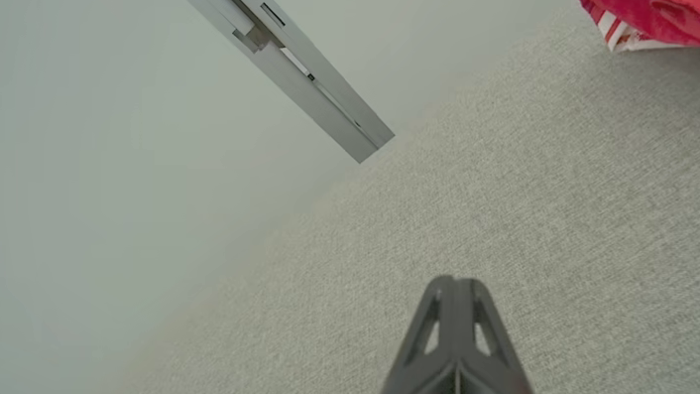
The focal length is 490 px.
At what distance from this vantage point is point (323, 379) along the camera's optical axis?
0.848 feet

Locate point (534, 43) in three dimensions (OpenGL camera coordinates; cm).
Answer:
(13.9, 11.6, -36.4)

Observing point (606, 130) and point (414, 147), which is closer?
point (606, 130)

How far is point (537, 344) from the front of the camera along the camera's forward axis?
0.577 feet

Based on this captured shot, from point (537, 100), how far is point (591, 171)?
9.0 centimetres

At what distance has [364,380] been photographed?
23.6 centimetres

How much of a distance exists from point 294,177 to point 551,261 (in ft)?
2.098

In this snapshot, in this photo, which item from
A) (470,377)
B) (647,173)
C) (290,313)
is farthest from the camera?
(290,313)

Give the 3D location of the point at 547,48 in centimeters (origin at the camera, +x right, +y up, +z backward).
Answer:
(13.9, 10.5, -33.7)

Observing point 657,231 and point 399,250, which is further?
point 399,250

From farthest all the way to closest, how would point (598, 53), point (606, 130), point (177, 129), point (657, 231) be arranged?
1. point (177, 129)
2. point (598, 53)
3. point (606, 130)
4. point (657, 231)

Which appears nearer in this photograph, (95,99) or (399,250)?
(399,250)

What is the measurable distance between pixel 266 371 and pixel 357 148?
20.12 inches

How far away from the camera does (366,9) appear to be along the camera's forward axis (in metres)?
0.681

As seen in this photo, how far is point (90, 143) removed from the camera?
31.43 inches

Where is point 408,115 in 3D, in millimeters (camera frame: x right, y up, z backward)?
(91, 121, -748)

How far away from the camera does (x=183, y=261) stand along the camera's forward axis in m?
0.906

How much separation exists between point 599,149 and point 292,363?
207mm

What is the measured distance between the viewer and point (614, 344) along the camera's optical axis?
154 mm

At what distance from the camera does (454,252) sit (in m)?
0.249

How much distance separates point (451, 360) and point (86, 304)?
1.029m

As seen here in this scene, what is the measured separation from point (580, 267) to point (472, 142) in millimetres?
145

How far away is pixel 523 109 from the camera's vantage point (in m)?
0.297
